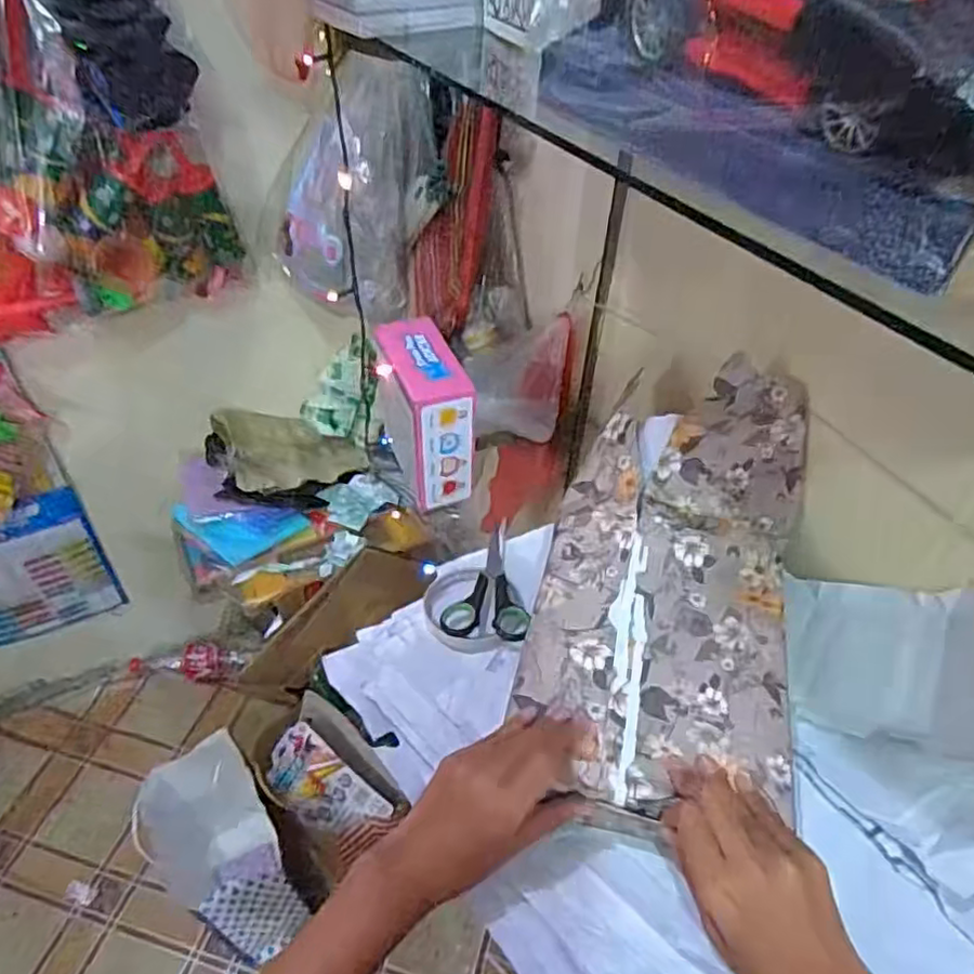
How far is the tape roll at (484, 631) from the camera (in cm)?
59.9
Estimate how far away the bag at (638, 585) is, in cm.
49.1
